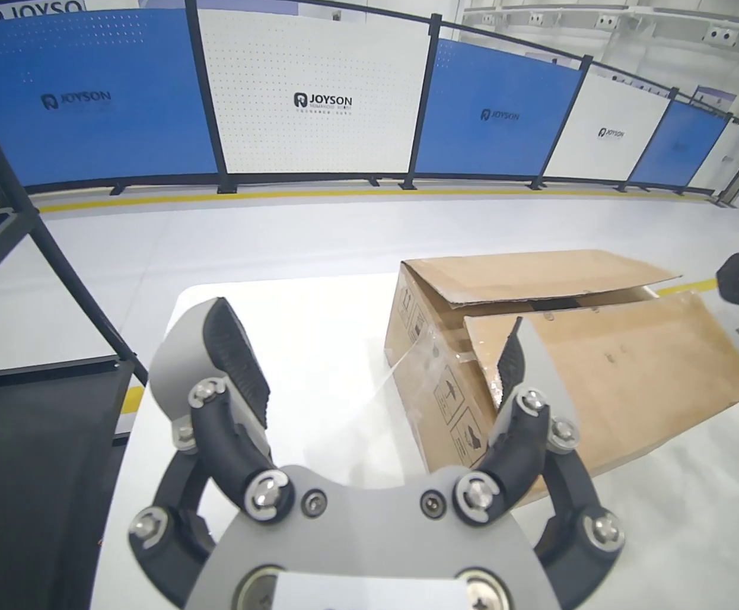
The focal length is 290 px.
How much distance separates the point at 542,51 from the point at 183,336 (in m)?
3.047

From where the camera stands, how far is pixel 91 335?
1.060 meters

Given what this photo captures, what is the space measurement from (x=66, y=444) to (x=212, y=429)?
700mm

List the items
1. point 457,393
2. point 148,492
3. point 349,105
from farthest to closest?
point 349,105 → point 148,492 → point 457,393

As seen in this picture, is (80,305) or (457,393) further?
(80,305)

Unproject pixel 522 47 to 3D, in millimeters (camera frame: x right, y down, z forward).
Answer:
(1152, -1953, 1991)

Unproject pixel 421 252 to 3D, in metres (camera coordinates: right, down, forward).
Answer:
(0.327, -0.329, 1.777)

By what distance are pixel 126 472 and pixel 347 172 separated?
238.5 centimetres

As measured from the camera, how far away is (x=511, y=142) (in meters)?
2.441

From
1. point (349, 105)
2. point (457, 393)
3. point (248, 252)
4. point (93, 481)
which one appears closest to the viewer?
point (457, 393)

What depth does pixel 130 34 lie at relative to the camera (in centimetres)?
141.0

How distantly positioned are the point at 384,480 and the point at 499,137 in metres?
2.881

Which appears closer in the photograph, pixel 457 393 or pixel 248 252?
pixel 457 393

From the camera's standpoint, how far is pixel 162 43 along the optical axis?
1.482 meters

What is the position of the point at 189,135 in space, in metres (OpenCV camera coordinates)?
(-1.208, -1.133, 1.838)

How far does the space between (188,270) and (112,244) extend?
555mm

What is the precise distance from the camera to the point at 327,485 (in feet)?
0.199

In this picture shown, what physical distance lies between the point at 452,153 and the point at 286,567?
9.231 ft

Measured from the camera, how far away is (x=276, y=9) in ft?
5.070

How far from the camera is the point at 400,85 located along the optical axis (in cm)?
196.5

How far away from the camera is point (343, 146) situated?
2164mm

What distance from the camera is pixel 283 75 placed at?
5.807 ft

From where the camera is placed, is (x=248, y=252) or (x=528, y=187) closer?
(x=248, y=252)
